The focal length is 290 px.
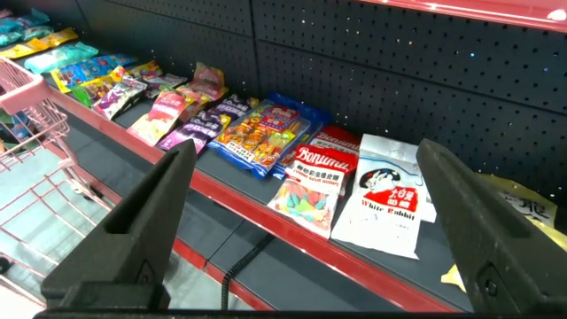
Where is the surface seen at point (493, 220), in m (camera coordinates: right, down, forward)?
(0.059, 0.017, 0.083)

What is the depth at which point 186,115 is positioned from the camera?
0.738 metres

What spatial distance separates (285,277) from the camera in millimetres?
860

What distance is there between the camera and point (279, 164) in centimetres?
60.9

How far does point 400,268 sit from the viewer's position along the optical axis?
46.1 centimetres

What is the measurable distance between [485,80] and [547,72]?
0.076 m

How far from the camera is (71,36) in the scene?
3.773 feet

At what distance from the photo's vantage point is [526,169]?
1.756 feet

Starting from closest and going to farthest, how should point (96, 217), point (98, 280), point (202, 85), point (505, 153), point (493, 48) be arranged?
point (98, 280) < point (493, 48) < point (505, 153) < point (202, 85) < point (96, 217)

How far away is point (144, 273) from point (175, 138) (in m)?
0.645

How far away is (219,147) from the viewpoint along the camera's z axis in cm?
63.1

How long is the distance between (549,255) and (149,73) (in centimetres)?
105.0

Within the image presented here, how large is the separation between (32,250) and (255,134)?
978 mm

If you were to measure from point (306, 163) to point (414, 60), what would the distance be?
0.892ft

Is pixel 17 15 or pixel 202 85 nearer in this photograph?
pixel 202 85

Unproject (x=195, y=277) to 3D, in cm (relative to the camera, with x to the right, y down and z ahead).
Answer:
(-29.0, 38.2, 95.2)

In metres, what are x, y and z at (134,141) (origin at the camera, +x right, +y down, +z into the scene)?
(-0.369, -0.049, 0.713)

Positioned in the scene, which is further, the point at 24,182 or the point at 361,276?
the point at 24,182

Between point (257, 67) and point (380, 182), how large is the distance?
43.1 centimetres

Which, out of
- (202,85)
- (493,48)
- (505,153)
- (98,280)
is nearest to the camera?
(98,280)

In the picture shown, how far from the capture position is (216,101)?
0.809 meters

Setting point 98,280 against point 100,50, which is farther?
point 100,50

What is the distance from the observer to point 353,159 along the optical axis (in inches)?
22.59
